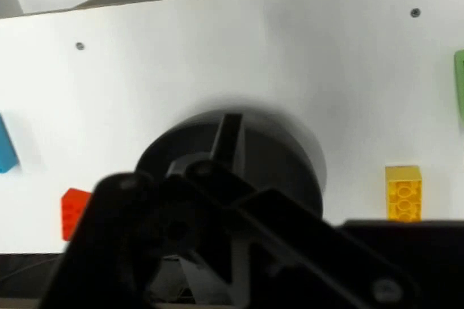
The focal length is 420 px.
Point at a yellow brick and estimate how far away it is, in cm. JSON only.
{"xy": [404, 182], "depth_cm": 39.3}
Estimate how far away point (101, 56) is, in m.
0.394
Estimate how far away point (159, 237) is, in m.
0.110
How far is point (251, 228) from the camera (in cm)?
8.8
